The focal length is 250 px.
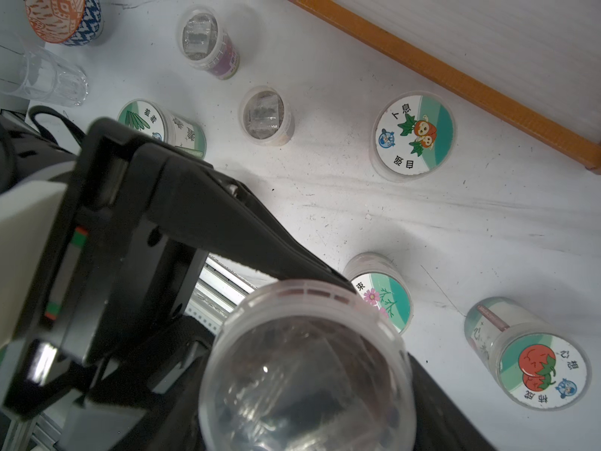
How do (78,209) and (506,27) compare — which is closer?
(78,209)

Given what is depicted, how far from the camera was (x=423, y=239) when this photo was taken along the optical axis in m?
0.35

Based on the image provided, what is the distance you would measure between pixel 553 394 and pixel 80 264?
0.40 metres

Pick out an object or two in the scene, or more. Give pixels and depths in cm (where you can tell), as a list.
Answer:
- radish-lid jar (414,135): 25.9 cm
- seed container (305,371)

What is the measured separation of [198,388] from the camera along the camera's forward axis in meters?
0.07

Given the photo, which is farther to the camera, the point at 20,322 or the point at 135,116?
the point at 135,116

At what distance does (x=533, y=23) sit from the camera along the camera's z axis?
0.29 metres

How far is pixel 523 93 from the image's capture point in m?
0.30

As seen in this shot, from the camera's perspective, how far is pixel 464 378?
354 mm

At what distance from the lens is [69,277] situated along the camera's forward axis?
0.273 feet

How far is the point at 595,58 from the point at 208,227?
45.4 centimetres

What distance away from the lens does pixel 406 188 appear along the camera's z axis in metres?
0.34

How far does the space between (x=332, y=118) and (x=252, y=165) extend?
13.5 centimetres

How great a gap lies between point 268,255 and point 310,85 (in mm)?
340

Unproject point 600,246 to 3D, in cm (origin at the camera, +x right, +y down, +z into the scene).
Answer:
(36.5, 2.3, 30.0)

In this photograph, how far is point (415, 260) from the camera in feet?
1.15

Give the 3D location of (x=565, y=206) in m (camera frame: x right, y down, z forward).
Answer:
(0.326, -0.022, 0.304)

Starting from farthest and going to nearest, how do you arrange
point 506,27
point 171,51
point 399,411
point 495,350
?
point 171,51 → point 506,27 → point 495,350 → point 399,411
